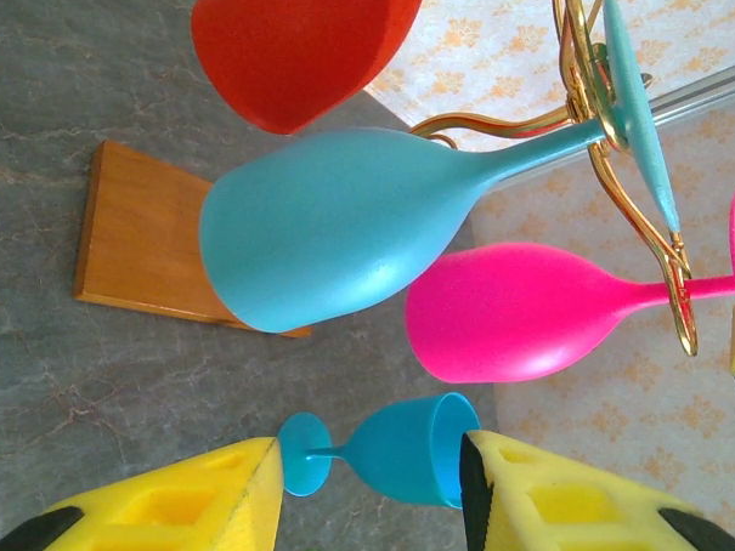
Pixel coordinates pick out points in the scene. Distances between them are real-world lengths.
distance from the spot at (283, 121) to the spot at (603, 115) - 16.1 centimetres.
the spot at (603, 115) range from camera - 13.1 centimetres.
depth reading for the spot at (30, 526) - 6.1 centimetres.
distance camera to the spot at (571, 500) - 7.1 centimetres.
